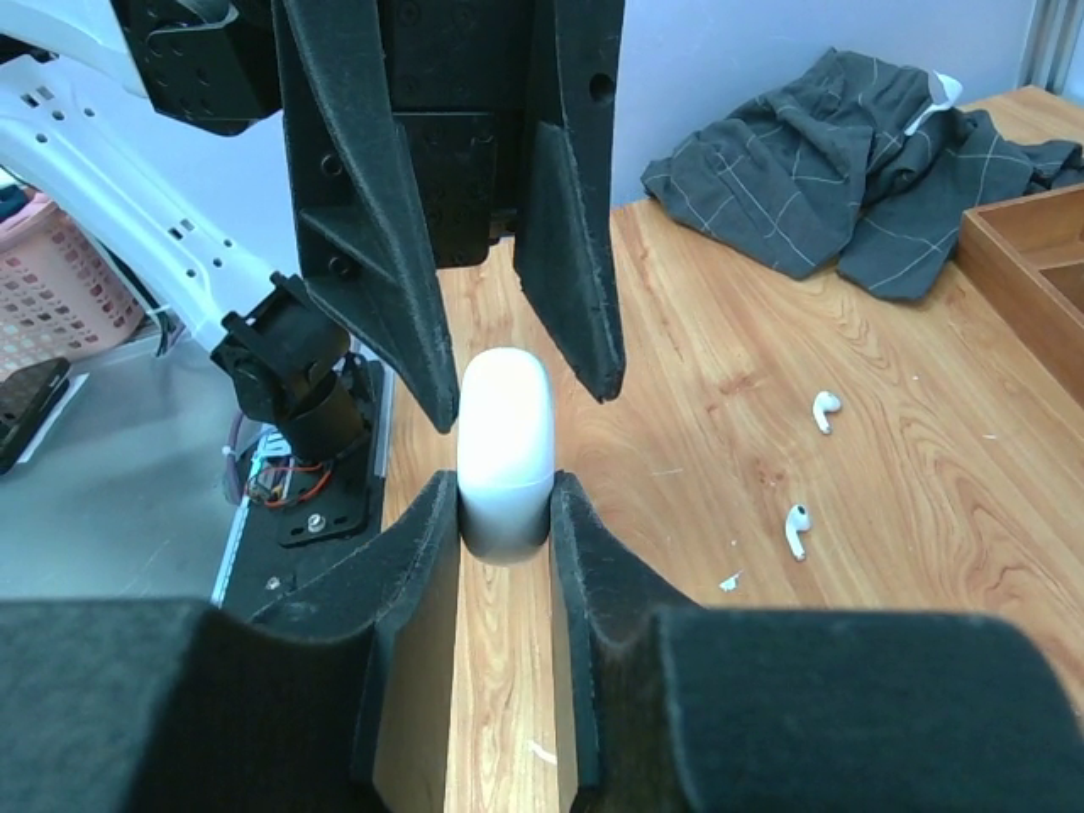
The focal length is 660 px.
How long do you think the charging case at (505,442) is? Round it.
That's around 2 inches.
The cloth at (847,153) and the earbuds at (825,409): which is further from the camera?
The cloth is more distant.
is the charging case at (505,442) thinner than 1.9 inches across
Yes
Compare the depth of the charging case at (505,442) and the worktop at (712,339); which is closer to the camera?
The charging case, I think.
